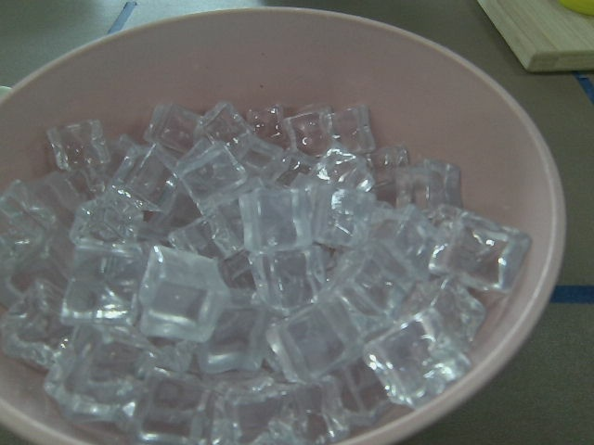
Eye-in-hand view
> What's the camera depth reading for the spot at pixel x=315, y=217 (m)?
0.160 m or so.
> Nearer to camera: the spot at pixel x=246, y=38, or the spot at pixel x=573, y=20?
That's the spot at pixel x=246, y=38.
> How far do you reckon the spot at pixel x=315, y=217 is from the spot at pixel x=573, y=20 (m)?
It comes to 0.355 m.
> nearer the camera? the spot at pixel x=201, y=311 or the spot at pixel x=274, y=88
The spot at pixel x=201, y=311 sits closer.
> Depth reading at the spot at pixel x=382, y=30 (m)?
About 0.186 m.
